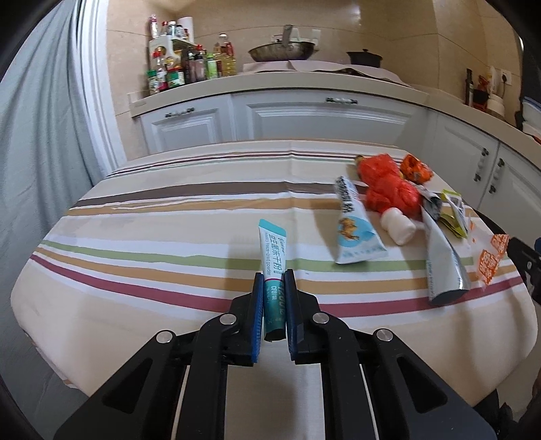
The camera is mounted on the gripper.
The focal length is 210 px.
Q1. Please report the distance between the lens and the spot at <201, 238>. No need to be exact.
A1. Approximately 20 cm.

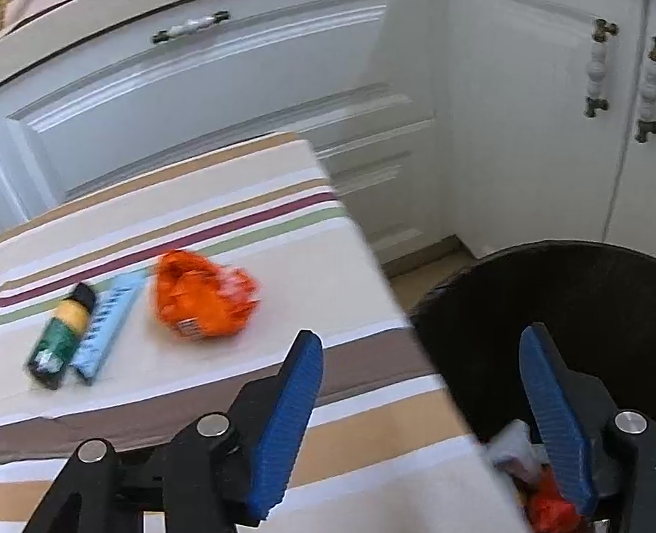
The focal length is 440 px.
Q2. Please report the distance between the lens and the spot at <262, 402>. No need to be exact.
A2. Approximately 9 cm.

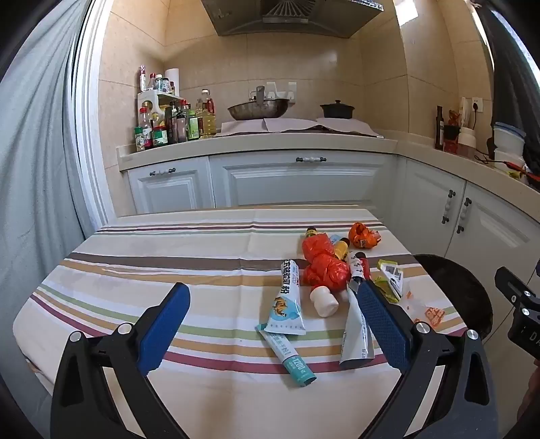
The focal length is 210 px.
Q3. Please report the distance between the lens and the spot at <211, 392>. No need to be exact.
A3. Approximately 14 cm.

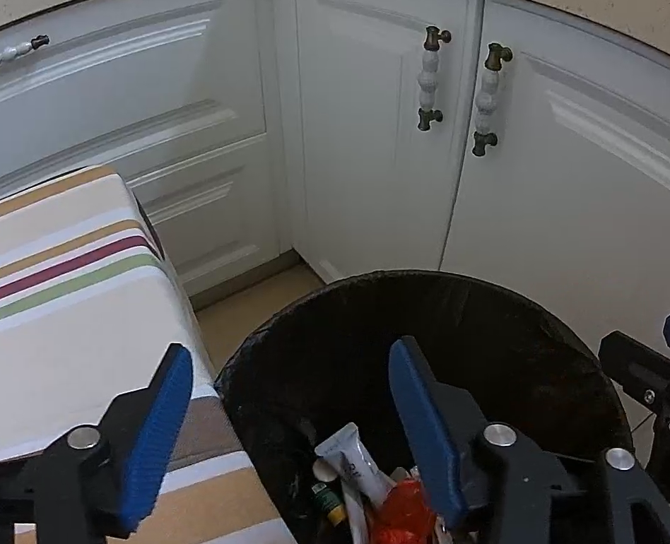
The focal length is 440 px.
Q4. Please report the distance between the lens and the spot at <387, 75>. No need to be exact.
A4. Approximately 50 cm.

